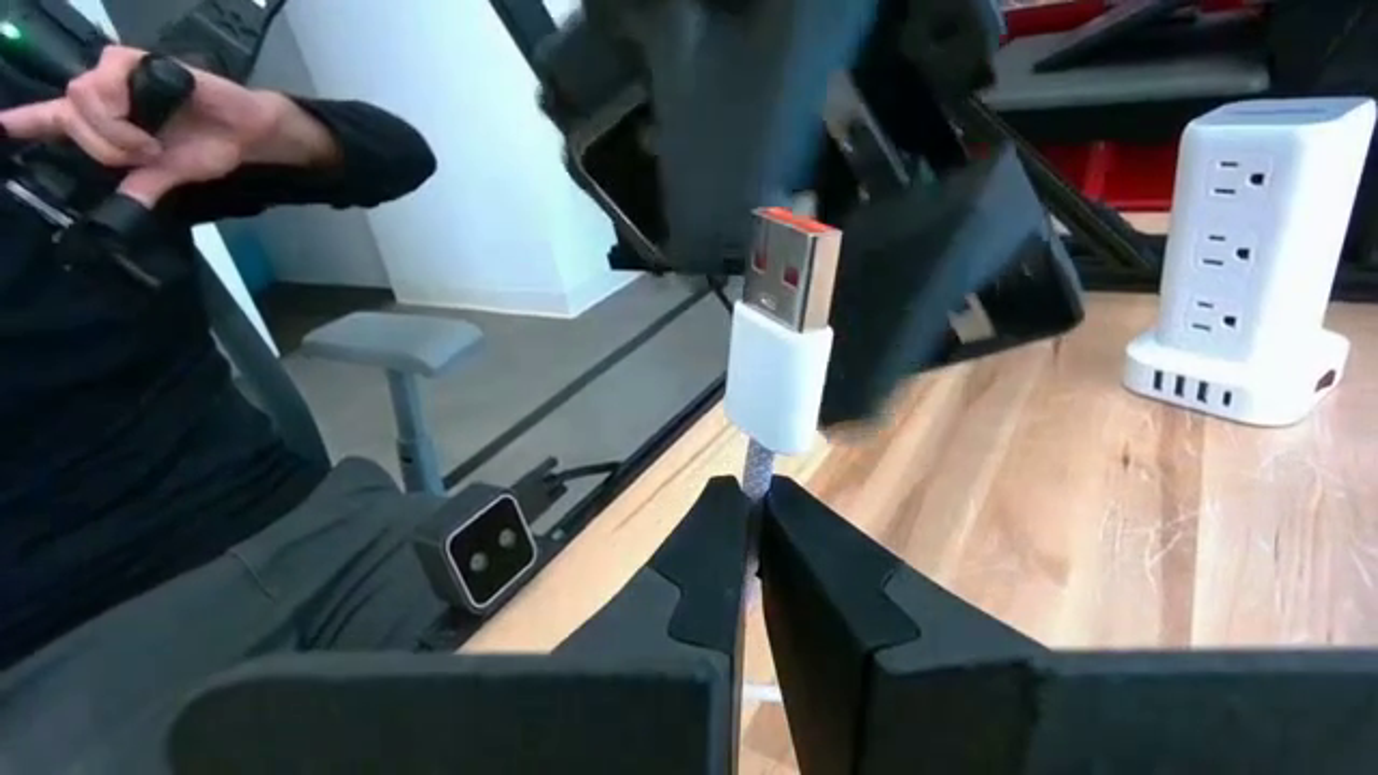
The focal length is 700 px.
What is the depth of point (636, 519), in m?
0.386
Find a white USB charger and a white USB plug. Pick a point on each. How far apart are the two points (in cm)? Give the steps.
White USB charger: pixel (1236, 358), depth ≈ 35.3 cm
White USB plug: pixel (782, 334), depth ≈ 8.3 cm
Offset in the image plane ≈ 26.8 cm
Depth offset = 35.3 − 8.3 = 27.0 cm
Total distance = √(offset in the image plane² + depth offset²) = √(26.8² + 27.0²) = 38.0 cm
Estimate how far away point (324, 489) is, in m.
0.652
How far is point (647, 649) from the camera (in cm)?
5.8
